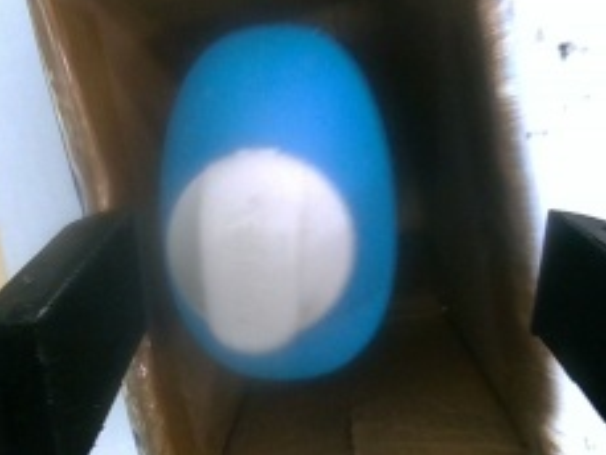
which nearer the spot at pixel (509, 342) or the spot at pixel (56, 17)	the spot at pixel (56, 17)
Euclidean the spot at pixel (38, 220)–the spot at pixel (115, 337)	24.6 centimeters
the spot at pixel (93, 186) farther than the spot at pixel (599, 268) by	4.6 centimeters
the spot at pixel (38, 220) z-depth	30.8 centimeters
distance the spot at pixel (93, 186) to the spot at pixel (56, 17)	3.9 centimeters
